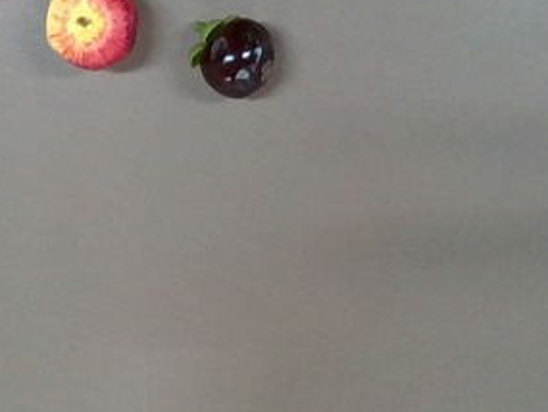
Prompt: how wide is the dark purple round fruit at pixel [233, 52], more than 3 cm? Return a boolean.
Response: true

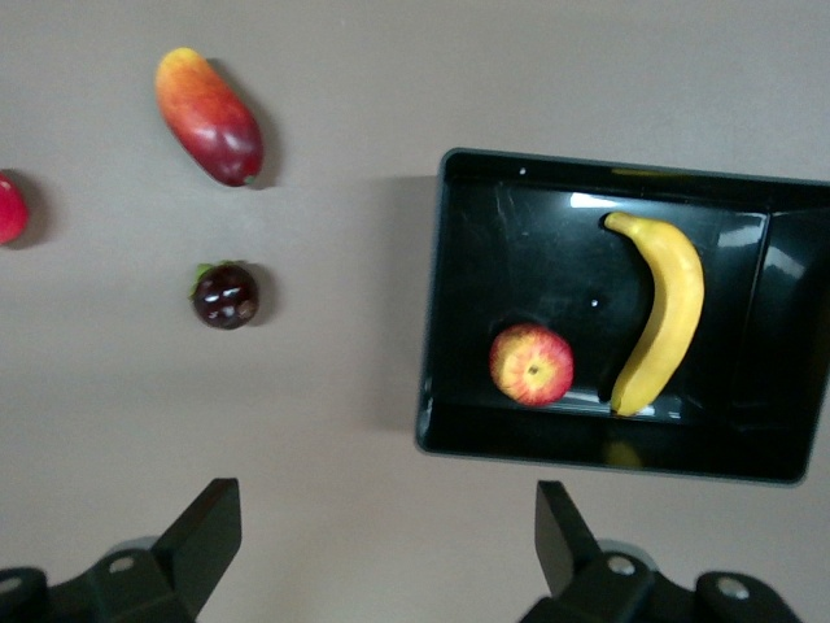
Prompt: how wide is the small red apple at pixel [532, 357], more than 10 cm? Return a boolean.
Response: false

